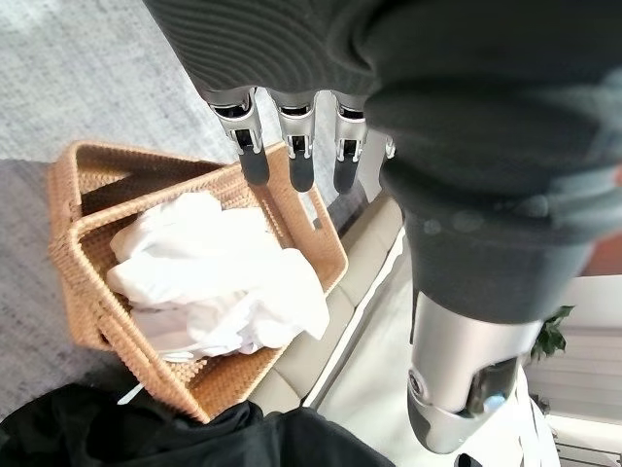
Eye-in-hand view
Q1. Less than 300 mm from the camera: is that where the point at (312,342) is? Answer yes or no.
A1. No.

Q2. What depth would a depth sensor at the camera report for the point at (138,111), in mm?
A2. Close to 574 mm.

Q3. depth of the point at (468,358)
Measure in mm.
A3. The camera is 63 mm from the point at (468,358).

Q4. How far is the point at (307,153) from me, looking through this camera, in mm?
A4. Approximately 166 mm.

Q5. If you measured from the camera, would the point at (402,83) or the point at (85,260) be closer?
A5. The closer one is the point at (402,83).

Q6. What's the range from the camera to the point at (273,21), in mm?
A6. 59 mm.

